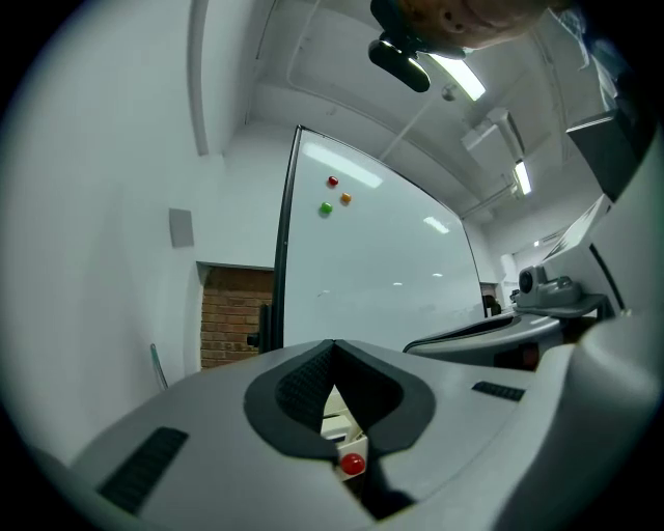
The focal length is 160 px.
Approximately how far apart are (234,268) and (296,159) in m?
0.873

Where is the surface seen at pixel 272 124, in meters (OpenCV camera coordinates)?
(-0.665, -1.564, 1.326)

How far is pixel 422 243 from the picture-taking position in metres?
0.520

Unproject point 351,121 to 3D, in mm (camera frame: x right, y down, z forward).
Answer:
(213, -1639, 1404)

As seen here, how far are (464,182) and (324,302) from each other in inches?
136.12

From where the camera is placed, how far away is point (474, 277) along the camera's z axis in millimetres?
747

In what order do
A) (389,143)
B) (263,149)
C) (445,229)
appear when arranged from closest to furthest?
(445,229) → (263,149) → (389,143)

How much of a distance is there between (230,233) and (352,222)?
2.851 ft

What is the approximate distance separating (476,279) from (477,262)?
2723mm

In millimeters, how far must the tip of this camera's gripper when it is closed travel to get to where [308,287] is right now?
180

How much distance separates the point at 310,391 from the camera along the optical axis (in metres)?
0.071

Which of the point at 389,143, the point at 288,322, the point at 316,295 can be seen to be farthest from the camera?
the point at 389,143

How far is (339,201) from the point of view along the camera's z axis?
384 millimetres

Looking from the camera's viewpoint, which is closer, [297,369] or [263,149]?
[297,369]

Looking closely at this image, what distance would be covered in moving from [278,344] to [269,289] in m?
0.864

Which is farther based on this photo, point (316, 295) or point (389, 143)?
point (389, 143)

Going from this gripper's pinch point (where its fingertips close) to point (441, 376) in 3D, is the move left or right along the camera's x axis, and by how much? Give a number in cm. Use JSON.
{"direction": "right", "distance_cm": 3.6}

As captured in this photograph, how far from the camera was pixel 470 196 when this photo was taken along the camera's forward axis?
7.970 feet

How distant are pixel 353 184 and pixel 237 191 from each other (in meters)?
0.971

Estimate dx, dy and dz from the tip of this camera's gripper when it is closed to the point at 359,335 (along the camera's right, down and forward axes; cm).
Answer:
(4.7, 8.8, 18.8)

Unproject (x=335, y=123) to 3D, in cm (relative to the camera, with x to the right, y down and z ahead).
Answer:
(3.7, -162.5, 143.0)

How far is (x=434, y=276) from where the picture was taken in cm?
49.6

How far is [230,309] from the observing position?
875 mm

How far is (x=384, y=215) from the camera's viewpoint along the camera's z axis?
1.493 ft

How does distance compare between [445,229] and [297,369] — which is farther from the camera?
[445,229]

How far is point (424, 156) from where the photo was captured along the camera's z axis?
5.805 ft

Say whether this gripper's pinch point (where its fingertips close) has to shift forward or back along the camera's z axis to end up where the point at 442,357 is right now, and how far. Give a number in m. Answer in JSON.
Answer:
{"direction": "back", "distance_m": 0.038}
